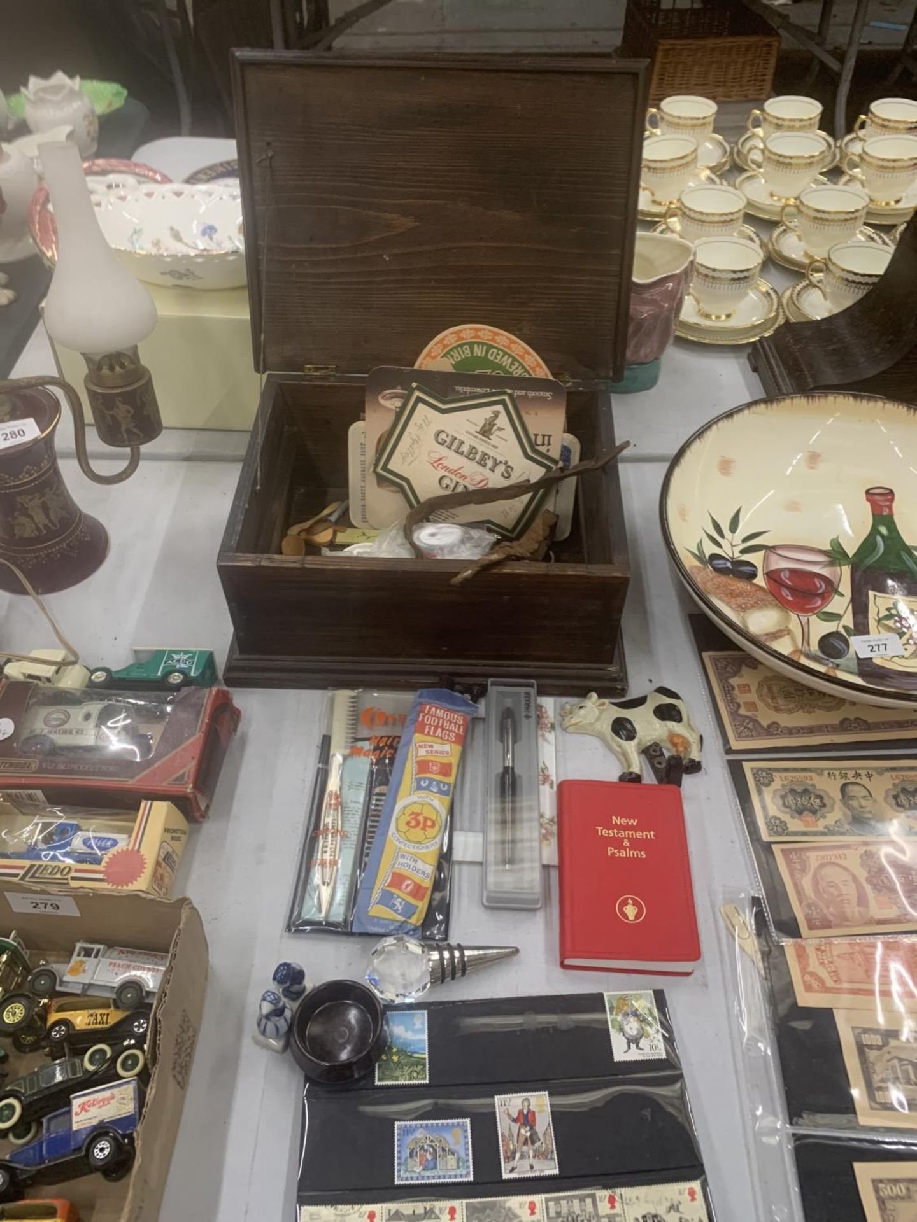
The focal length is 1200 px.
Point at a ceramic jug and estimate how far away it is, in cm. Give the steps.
Pixel: (654, 305)
Edges: (636, 390), (669, 233)
Span in pixels = sqrt((669 - 636)^2 + (390 - 233)^2) = 160 px
Actual span ≈ 13.6 cm
Distance from the camera = focal length * actual span / span in pixels = 1200 * 13.6 / 160 = 102.0 cm
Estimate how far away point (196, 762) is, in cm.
74.4
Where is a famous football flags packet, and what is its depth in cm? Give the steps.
Pixel: (413, 815)
Edges: (382, 932), (445, 690)
Span in pixels = sqrt((445 - 382)^2 + (932 - 690)^2) = 250 px
Actual span ≈ 15.5 cm
Distance from the camera = focal length * actual span / span in pixels = 1200 * 15.5 / 250 = 74.4 cm
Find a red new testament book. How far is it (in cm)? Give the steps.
Pixel: (624, 879)
Edges: (607, 781), (641, 969)
Span in pixels = sqrt((641 - 607)^2 + (969 - 781)^2) = 191 px
Actual span ≈ 11.5 cm
Distance from the camera = focal length * actual span / span in pixels = 1200 * 11.5 / 191 = 72.3 cm
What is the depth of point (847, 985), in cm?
69.2
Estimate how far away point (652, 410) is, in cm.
105.6
